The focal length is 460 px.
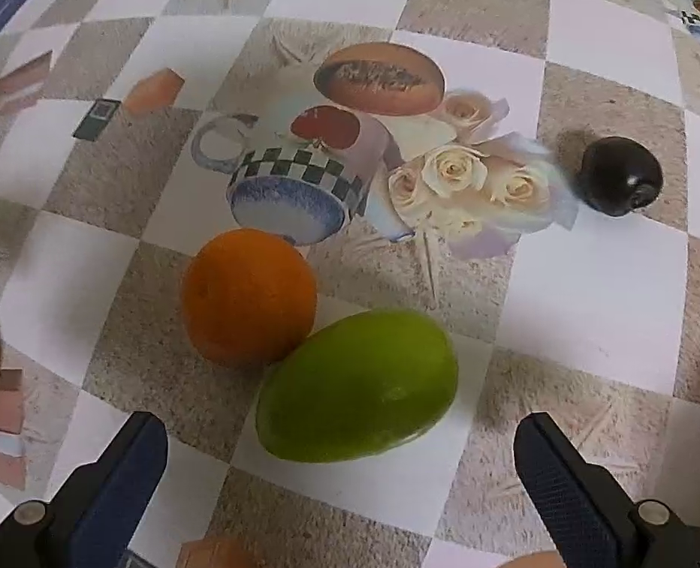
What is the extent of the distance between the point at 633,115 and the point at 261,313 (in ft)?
0.533

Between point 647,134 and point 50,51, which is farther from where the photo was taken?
point 50,51

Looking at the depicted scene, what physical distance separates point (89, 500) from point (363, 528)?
0.268 feet

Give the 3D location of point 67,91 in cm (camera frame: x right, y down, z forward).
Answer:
(-15.3, -10.6, 20.1)

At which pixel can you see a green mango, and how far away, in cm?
[355,395], 10.6 cm

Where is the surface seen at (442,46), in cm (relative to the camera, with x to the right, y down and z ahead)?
(4.0, -10.1, 17.4)

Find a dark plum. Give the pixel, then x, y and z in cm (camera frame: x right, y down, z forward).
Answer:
(620,184), at (8.7, -3.2, 12.7)

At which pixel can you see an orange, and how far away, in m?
[249,296], 0.116 m

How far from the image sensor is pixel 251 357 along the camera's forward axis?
12.0cm

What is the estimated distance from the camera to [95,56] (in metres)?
0.206

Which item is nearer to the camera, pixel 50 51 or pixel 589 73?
pixel 589 73

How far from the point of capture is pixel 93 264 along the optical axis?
0.163 metres

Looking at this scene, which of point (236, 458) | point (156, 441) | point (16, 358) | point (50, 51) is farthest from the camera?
point (50, 51)

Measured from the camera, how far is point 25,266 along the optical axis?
0.552ft

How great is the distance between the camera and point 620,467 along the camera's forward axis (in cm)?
11.8

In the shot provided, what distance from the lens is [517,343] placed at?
13.5 centimetres

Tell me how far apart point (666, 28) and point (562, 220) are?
14.3 cm

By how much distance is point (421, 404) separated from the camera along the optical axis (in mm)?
107

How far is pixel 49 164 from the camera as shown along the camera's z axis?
185 mm

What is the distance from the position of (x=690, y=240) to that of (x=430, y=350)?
115 millimetres
